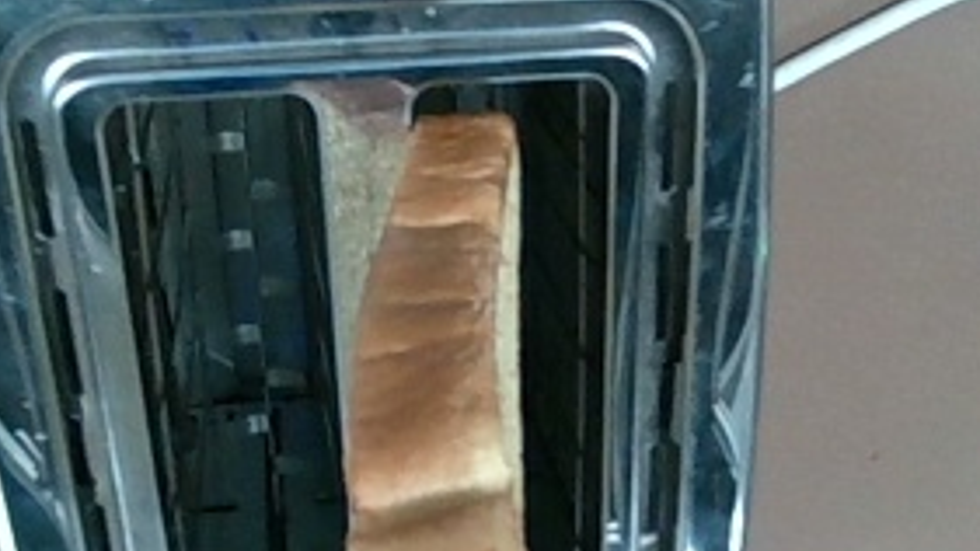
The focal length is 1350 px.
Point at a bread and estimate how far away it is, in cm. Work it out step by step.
Pixel: (434, 423)
Edge pixels: (346, 484), (520, 475)
Size in the image = √((520 - 346)² + (484 - 475)²) = 174 px
True size ≈ 1.9 cm
Distance = focal length · true size / size in the image = 1350 · 1.9 / 174 = 14.7 cm
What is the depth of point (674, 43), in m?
0.240
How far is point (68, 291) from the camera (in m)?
0.237
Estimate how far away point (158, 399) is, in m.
0.256
